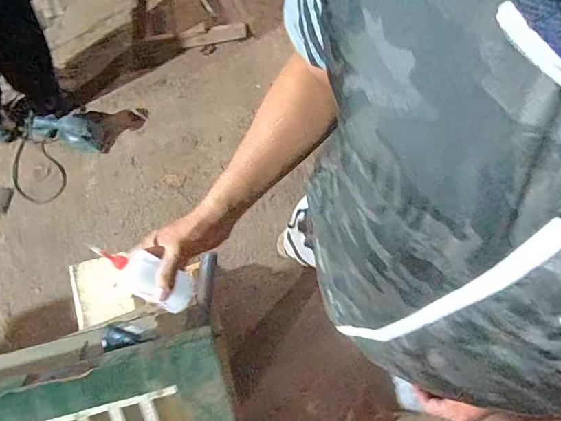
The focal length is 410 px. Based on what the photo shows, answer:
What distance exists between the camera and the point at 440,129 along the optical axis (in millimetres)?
207

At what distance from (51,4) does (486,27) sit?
1.918m

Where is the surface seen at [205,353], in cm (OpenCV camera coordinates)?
(-9.8, 18.5, 53.0)

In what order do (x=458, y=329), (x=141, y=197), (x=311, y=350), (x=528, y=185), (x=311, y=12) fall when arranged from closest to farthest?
(x=528, y=185), (x=458, y=329), (x=311, y=12), (x=311, y=350), (x=141, y=197)

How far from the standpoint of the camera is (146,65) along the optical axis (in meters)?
1.632

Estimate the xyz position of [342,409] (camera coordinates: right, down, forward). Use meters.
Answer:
(0.186, 0.604, 1.275)

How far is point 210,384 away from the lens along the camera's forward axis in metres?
0.541

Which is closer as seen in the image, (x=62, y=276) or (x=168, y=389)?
(x=168, y=389)

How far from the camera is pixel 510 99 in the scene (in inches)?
7.39

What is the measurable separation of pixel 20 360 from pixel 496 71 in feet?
2.549

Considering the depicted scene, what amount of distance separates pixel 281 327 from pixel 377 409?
0.367 meters

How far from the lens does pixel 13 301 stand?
1305 millimetres

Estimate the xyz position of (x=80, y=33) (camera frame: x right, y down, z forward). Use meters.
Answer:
(-0.809, -0.717, 1.615)

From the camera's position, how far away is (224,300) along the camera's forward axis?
1371 millimetres

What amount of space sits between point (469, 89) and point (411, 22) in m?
0.040

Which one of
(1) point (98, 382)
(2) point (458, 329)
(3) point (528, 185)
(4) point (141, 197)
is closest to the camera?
(3) point (528, 185)

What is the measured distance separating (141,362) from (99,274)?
308 mm

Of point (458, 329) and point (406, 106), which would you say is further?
point (458, 329)

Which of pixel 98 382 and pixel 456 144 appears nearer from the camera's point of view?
pixel 456 144

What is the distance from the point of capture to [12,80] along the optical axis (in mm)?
1362

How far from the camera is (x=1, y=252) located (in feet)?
4.437

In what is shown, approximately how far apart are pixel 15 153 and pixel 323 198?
1555mm

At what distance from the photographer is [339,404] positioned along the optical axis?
4.194 feet
